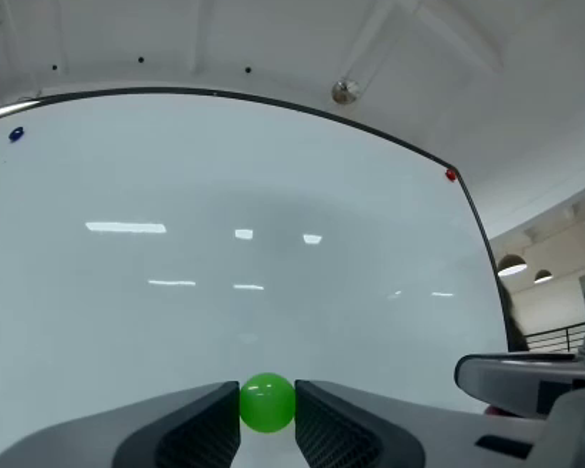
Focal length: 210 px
[request] The surface at [112, 363] is how far from the camera (cm)? Format: JSON
[reply] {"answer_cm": 12.0}
[request] What's the z-distance of the surface at [120, 238] from the camera (cm)? Format: JSON
[reply] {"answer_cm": 17.1}
[request] Under 20 cm from the camera, the red magnet @ [450, 173]? Format: JSON
[reply] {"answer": false}
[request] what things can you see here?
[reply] a whiteboard, a green ball between gripper fingers, a small blue thing and a small red thing near the board's edges, some hanging lamps and a dark railing.
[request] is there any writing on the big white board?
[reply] no, the board has no writing on it.
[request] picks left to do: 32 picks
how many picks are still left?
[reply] 32 picks
[request] What's the range from the camera to the whiteboard @ [176, 253] (cm)? Format: JSON
[reply] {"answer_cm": 18.2}
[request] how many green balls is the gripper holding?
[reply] just one
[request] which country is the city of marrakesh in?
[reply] morocco
